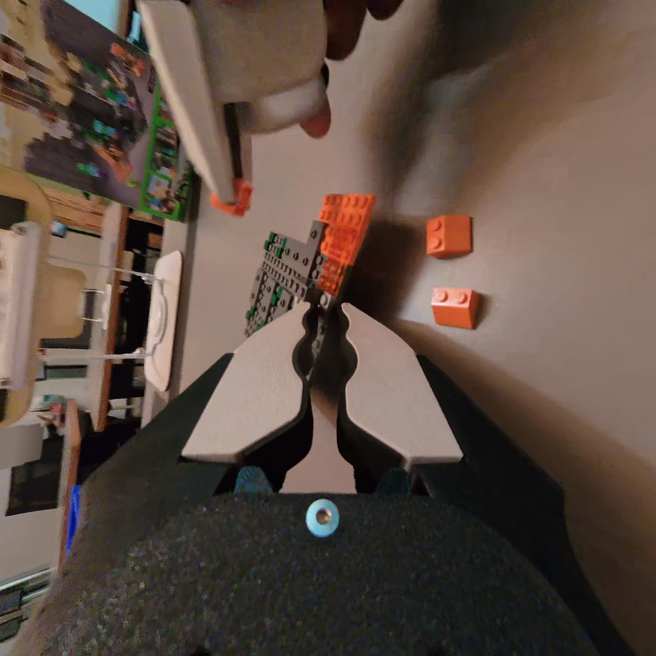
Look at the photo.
Now find how far the white lid at column 163, row 319 is from the printed lego box at column 89, row 117. (Unit: inches) Tell me briefly.
=> ~10.8 inches
What is the depth value of the white lid at column 163, row 319 (inches)? Answer in a sentence.
=> The white lid at column 163, row 319 sits about 17.8 inches away.
Between point column 534, row 440 and point column 180, row 69, what's the distance (inches)? Tell me briefly.
=> Looks like 6.9 inches.
I'm trying to figure out if point column 265, row 17 or the printed lego box at column 89, row 117 is closer to the camera. Which? Tell me briefly.
=> Point column 265, row 17.
